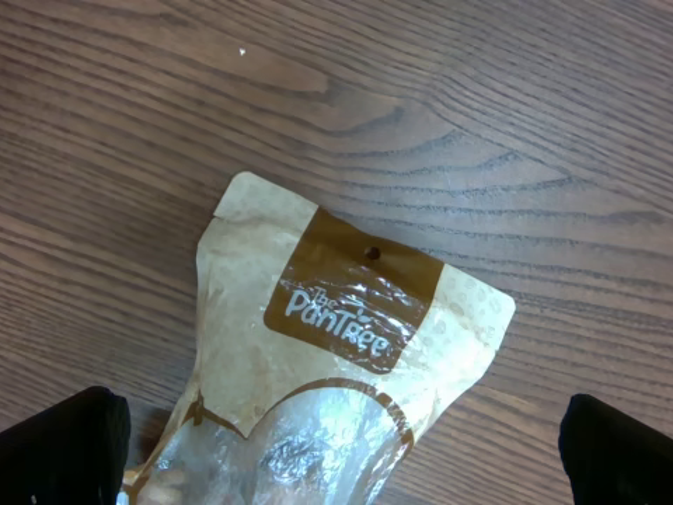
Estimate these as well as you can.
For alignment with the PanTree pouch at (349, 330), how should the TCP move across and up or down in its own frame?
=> You'd move 4 mm to the right and 56 mm down.
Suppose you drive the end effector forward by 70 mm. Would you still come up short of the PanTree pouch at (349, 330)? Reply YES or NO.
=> YES.
